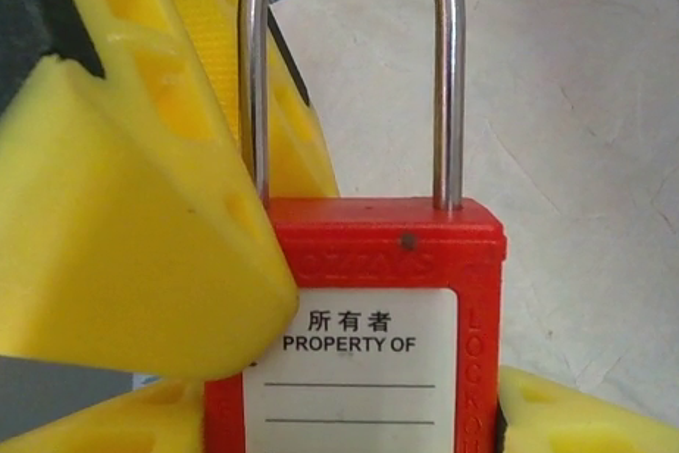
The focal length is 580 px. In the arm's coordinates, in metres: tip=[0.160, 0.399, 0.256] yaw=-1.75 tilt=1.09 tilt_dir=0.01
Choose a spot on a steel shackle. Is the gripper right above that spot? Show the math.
Steel shackle: at (448, 63)
Spot straight below the gripper: (349, 400)
Error right in the picture ≈ 0.027 m
Error up in the picture ≈ 0.037 m
Picture right, in the arm's axes = (cos(yaw), sin(yaw)) = (cos(-1.75), sin(-1.75)) = (-0.178, -0.984)
Picture up, in the arm's axes = (-sin(yaw), cos(yaw)) = (0.984, -0.178)
Move = error right · picture right + error up · picture up = 0.027 · (-0.178, -0.984) + 0.037 · (0.984, -0.178) = (0.032, -0.033) m
Target = tip + move = (0.160, 0.399) + (0.032, -0.033) = (0.192, 0.366) m
Length of the move = √(0.032² + (-0.033)²) = 0.046 m
Lined up (within 0.02 m)? 0.046 ≥ 0.02, so no
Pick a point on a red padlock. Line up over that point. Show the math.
Red padlock: at (369, 387)
Spot straight below the gripper: (349, 400)
Error right in the picture ≈ 0.010 m
Error up in the picture ≈ -0.004 m
Picture right, in the arm's axes = (cos(yaw), sin(yaw)) = (cos(-1.75), sin(-1.75)) = (-0.178, -0.984)
Picture up, in the arm's axes = (-sin(yaw), cos(yaw)) = (0.984, -0.178)
Move = error right · picture right + error up · picture up = 0.010 · (-0.178, -0.984) + (-0.004) · (0.984, -0.178) = (-0.006, -0.009) m
Target = tip + move = (0.160, 0.399) + (-0.006, -0.009) = (0.154, 0.390) m
Length of the move = √((-0.006)² + (-0.009)²) = 0.011 m
Lined up before moving (within 0.02 m)? 0.011 < 0.02, so yes
